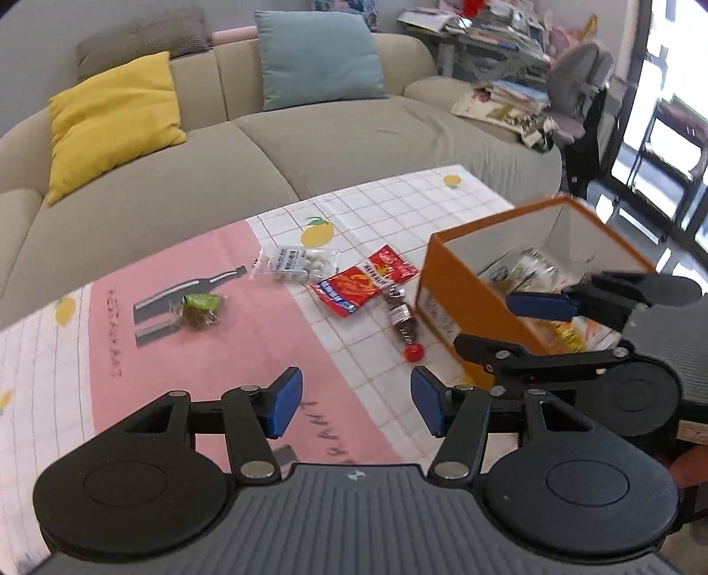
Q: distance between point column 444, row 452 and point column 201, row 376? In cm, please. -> 32.6cm
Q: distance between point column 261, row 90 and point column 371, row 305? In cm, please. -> 99.4cm
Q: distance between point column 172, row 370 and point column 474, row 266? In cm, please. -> 38.9cm
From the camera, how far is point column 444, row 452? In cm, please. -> 6.7cm
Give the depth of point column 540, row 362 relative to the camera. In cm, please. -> 12.9cm
